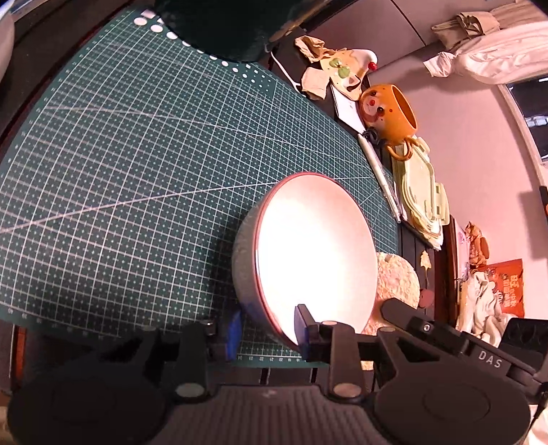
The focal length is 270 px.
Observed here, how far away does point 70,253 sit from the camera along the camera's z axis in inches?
4.76

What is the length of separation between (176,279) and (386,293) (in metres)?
0.156

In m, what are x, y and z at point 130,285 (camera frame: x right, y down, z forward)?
(-0.087, 0.036, 0.141)

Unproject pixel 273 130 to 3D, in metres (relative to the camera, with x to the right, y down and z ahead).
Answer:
(-0.001, -0.091, 0.254)

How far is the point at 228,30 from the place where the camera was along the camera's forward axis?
201mm

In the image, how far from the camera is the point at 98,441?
31mm

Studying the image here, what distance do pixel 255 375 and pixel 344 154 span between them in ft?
0.909

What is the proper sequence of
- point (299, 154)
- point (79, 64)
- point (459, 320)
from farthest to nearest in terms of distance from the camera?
point (459, 320), point (299, 154), point (79, 64)

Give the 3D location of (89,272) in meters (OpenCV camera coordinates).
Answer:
(-0.107, 0.026, 0.127)

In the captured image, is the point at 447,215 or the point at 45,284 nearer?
the point at 45,284

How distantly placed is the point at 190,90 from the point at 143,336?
0.641 ft

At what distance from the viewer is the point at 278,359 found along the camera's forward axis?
19.9 centimetres

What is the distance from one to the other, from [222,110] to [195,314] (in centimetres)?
16.8

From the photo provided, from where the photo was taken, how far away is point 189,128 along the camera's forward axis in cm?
19.2

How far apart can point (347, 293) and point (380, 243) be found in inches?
7.64

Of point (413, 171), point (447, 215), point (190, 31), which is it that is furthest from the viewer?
point (447, 215)

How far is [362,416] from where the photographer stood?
0.151ft

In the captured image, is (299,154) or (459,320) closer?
(299,154)

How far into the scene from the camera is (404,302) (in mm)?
186

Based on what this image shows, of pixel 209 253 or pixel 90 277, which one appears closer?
pixel 90 277

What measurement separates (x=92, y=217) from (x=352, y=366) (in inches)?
6.10

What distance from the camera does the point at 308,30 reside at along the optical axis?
133.6 cm

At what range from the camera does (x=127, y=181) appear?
15.4 cm
